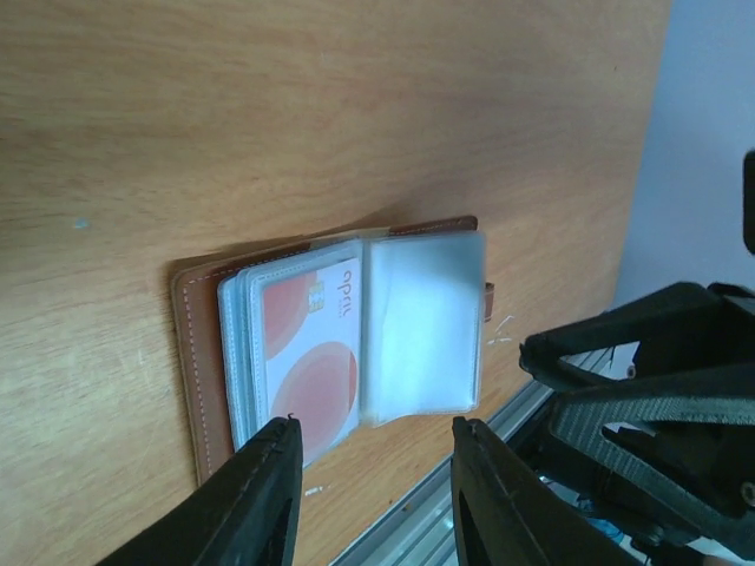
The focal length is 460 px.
If the photo were rotated 90 degrees clockwise, would the wallet at pixel 195,354 appear below or above the white card at pixel 309,354?
above

If air were blown at the wallet at pixel 195,354 from the outside inward toward the photo's middle, which way would the wallet at pixel 195,354 be pushed, left or right?
right

